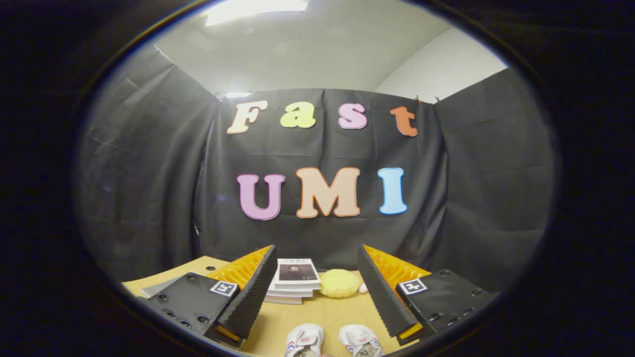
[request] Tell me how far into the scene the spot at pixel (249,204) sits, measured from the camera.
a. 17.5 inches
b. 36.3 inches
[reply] b
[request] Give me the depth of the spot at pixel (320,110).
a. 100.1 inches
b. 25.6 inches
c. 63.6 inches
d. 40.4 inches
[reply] d
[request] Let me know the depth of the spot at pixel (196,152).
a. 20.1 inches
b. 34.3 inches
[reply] b
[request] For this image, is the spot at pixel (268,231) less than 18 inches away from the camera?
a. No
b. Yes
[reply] a
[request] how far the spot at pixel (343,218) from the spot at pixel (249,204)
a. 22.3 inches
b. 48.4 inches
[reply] a
